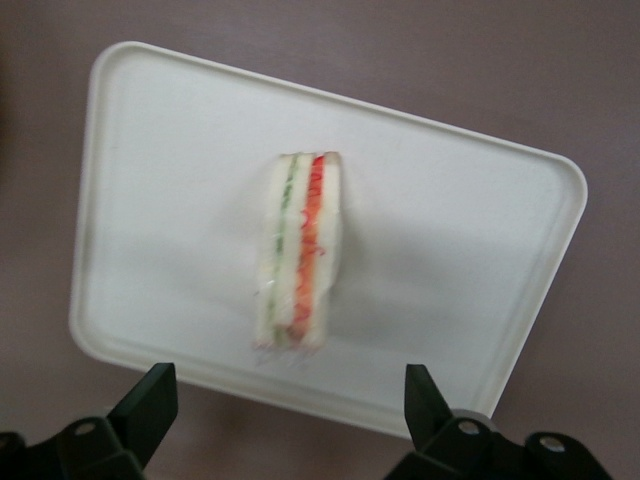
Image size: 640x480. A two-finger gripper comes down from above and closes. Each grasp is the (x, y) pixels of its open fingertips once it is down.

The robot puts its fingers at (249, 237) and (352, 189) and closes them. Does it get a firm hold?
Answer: Yes

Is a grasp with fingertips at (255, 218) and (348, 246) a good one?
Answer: Yes

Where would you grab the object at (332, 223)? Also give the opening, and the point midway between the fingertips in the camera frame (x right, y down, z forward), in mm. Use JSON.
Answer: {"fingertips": [[249, 244], [349, 257]], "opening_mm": 79, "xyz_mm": [-18, 4, 305]}

